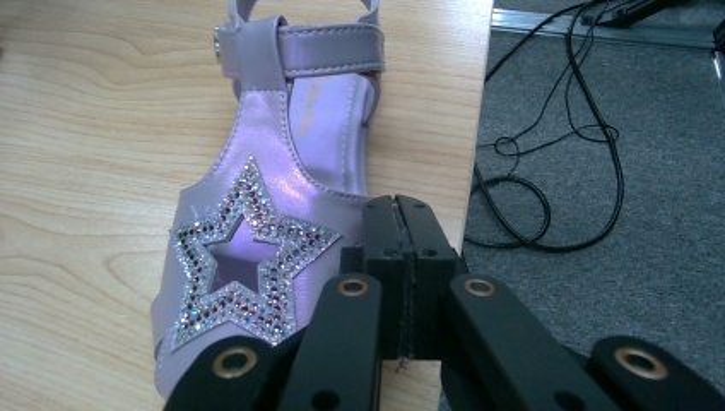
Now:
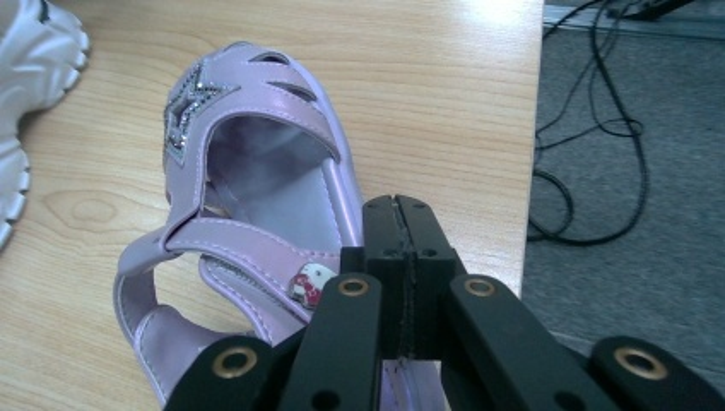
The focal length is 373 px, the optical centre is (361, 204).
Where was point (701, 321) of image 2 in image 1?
[677, 326]
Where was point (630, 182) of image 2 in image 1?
[606, 187]
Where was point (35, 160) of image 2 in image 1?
out of view
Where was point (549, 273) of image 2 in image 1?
[527, 280]
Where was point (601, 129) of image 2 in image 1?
[577, 134]
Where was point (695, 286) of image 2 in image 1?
[670, 292]
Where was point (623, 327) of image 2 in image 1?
[600, 335]
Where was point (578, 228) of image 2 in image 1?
[556, 235]
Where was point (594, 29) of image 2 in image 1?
[569, 36]
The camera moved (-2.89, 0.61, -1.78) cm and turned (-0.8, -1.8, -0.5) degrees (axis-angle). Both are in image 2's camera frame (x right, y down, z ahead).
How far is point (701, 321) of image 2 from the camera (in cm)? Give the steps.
In image 1: (677, 326)
Lens distortion: small
Without the rotation = (677, 326) rotated by (0.8, 1.8, 0.5) degrees = (695, 326)
Disparity in x = 695 − 701 = -6 px, too small to triangulate
Depth by eye ≈ 69.8 cm
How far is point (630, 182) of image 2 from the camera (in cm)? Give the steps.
In image 1: (606, 187)
Lens distortion: small
Without the rotation = (606, 187) rotated by (0.8, 1.8, 0.5) degrees = (623, 184)
Disparity in x = 623 − 630 = -7 px, too small to triangulate
Depth by eye ≈ 83.7 cm
